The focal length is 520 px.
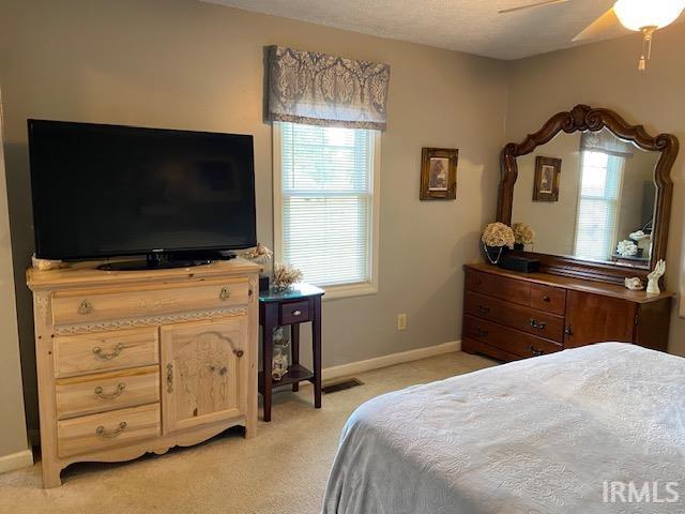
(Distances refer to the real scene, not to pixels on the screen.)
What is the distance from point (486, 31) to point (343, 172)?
133cm

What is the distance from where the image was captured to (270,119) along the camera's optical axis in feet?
10.5

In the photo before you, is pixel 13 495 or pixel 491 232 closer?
pixel 13 495

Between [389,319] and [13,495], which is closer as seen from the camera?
[13,495]

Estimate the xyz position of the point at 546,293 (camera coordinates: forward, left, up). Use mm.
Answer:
(3664, -1450, -263)

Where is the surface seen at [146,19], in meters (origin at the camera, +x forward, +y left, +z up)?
(2.81, 1.07, 1.29)

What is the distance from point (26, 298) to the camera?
2682mm

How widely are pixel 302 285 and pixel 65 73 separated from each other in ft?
5.77

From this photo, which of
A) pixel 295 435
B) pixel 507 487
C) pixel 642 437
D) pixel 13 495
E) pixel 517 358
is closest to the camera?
pixel 507 487

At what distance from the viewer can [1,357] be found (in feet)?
7.92

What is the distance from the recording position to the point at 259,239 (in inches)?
130

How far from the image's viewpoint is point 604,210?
3.68 m

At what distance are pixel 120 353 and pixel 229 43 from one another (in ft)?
6.14

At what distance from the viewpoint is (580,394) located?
1.84 meters

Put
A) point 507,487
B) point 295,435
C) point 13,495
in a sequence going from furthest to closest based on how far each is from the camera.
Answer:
point 295,435 > point 13,495 > point 507,487

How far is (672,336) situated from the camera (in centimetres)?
333

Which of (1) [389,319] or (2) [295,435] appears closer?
(2) [295,435]

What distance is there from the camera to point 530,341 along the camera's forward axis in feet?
12.5

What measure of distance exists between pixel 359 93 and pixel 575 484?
281 centimetres

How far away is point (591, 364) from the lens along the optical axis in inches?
84.4

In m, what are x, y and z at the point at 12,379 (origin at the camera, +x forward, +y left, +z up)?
(2.46, 1.58, -0.58)

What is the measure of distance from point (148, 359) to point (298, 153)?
1613 millimetres

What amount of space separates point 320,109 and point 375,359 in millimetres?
1880
